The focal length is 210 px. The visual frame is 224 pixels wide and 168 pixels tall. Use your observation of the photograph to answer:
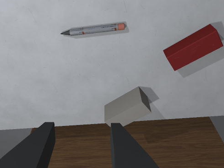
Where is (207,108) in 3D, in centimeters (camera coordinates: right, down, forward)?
(24.8, 6.5, 55.8)

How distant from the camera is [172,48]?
434 mm

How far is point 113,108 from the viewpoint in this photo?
508mm

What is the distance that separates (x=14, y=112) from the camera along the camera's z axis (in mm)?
548

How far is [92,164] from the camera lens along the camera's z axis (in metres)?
0.738

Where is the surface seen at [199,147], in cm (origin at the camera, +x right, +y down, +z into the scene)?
(31.5, 22.9, 76.8)

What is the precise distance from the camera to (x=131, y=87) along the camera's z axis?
50.8cm

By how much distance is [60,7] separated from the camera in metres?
0.387

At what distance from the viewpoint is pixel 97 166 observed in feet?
2.395

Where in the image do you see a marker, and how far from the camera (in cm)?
[95, 29], 40.3 cm

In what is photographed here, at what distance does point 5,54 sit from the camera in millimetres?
442

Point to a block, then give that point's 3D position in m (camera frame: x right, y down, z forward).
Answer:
[193,47], at (0.156, -0.071, 0.411)
